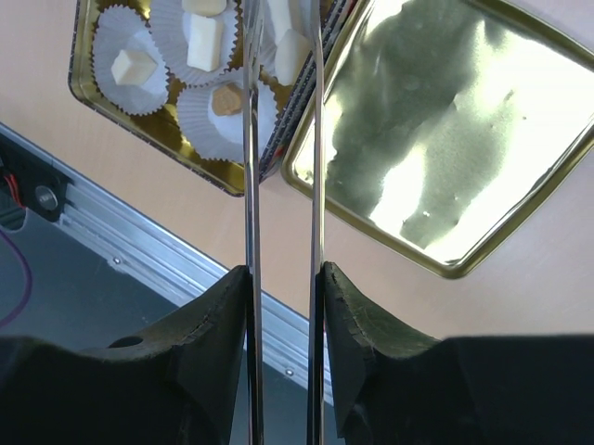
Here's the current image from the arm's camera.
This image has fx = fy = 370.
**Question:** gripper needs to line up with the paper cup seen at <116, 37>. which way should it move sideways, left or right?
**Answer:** Left

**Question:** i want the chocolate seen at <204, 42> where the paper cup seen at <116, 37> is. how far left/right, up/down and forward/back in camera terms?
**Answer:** 7.2 cm to the left / 1.2 cm up / 1.5 cm forward

